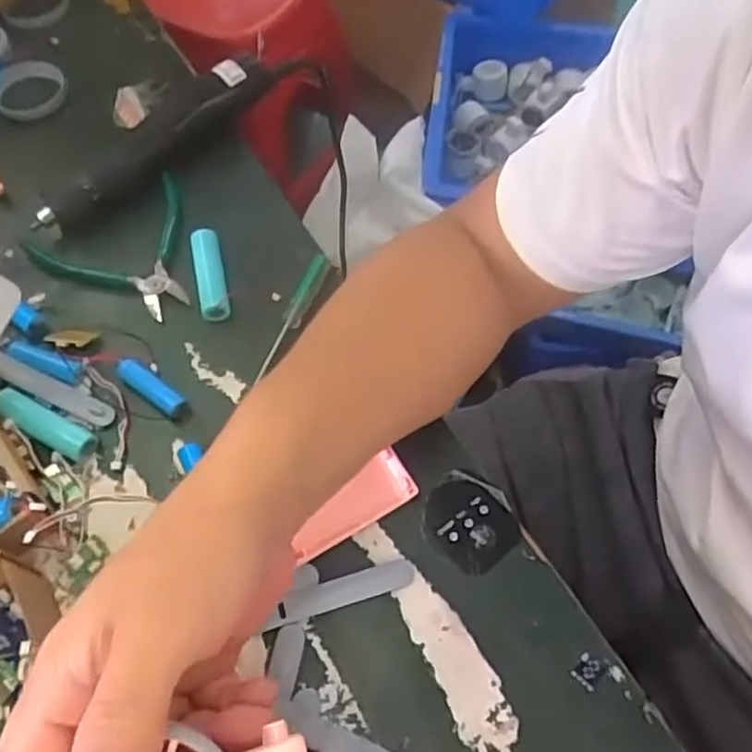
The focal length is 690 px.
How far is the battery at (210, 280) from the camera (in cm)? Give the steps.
Edges: (201, 228), (218, 321)
True size parallel to the image plane ≈ 6.5 cm
Size in the image = √((218 − 201)² + (321 − 228)²) = 95 px
Distance = focal length × true size / size in the image = 690 × 6.5 / 95 = 47.2 cm
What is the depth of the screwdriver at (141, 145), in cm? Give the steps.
Edges: (32, 228), (258, 60)
True size parallel to the image plane ≈ 21.0 cm
Size in the image = √((258 − 32)² + (228 − 60)²) = 282 px
Distance = focal length × true size / size in the image = 690 × 21.0 / 282 = 51.4 cm
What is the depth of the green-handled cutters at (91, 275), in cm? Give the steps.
Edges: (28, 256), (175, 183)
True size parallel to the image plane ≈ 11.4 cm
Size in the image = √((175 − 28)² + (256 − 183)²) = 164 px
Distance = focal length × true size / size in the image = 690 × 11.4 / 164 = 48.0 cm
